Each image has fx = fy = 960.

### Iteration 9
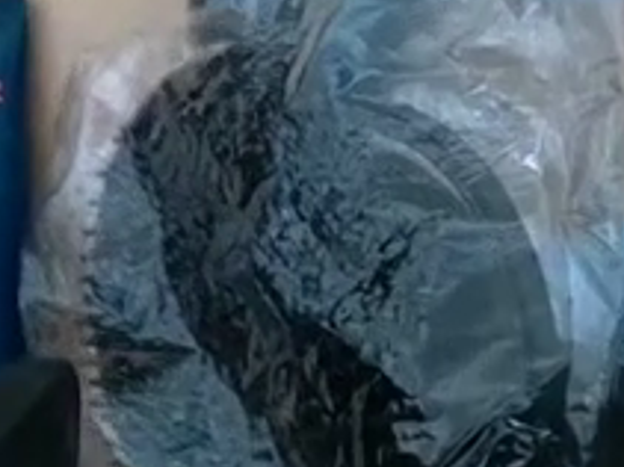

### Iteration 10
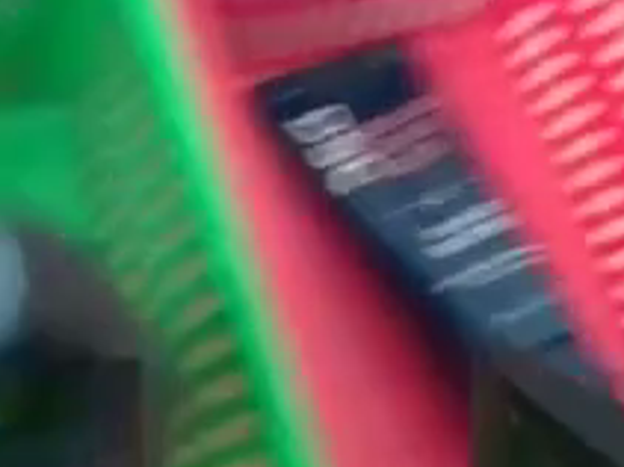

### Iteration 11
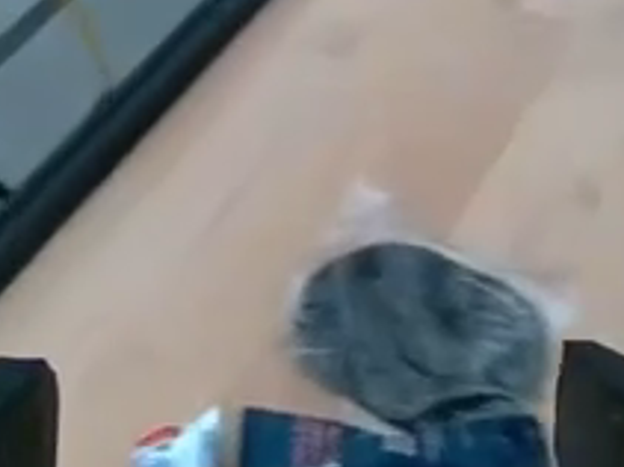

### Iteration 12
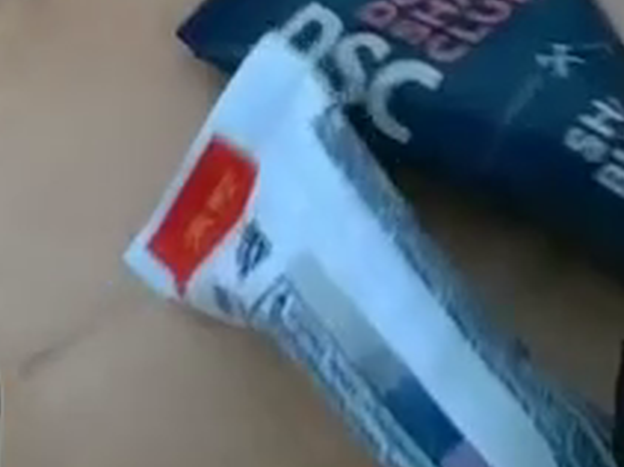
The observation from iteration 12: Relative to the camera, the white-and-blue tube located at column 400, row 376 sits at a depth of 10 centimetres.
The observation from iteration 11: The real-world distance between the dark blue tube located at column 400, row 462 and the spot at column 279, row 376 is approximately 7 centimetres.
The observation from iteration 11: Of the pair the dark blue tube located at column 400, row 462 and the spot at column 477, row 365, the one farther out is the spot at column 477, row 365.
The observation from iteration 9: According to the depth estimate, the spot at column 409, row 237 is 10 centimetres from the camera.
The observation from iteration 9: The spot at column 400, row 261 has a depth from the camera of 10 centimetres.
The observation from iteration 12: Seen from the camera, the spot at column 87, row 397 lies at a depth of 12 centimetres.
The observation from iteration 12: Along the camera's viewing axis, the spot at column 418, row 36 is 10 centimetres out.
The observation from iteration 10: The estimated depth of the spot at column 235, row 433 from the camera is 15 centimetres.
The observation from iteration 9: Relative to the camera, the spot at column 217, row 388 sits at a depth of 10 centimetres.
